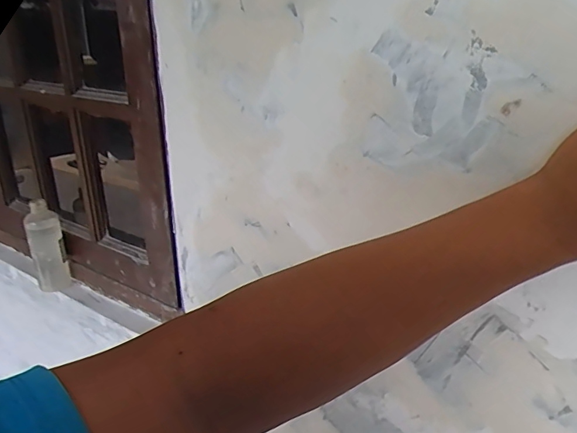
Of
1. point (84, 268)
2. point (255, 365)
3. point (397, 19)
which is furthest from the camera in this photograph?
point (84, 268)

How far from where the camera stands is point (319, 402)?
0.282 meters

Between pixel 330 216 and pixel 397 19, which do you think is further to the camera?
pixel 330 216

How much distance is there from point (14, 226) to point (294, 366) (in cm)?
77.5

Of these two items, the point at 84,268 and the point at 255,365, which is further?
the point at 84,268

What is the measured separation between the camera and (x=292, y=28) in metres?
0.372

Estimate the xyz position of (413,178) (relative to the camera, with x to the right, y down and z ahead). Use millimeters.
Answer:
(97, -30, 357)

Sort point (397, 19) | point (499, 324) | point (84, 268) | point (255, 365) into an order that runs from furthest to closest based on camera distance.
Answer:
point (84, 268)
point (499, 324)
point (397, 19)
point (255, 365)

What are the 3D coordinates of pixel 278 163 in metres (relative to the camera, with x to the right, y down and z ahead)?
(-0.010, -0.050, 0.428)

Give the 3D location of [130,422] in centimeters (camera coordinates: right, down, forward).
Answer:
(-8.3, 10.8, 24.0)

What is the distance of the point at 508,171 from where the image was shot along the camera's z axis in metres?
0.318

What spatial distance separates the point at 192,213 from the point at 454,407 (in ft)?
1.082

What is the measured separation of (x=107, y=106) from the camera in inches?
22.35

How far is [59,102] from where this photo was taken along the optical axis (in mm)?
635

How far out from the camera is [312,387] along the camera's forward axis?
267 millimetres

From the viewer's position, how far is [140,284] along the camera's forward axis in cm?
67.5

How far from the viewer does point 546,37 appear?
0.281 m

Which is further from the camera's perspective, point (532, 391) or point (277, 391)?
point (532, 391)

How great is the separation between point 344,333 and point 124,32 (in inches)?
17.19

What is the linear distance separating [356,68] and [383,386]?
0.294 meters

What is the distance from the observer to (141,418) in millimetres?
242

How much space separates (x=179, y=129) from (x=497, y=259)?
34.9cm
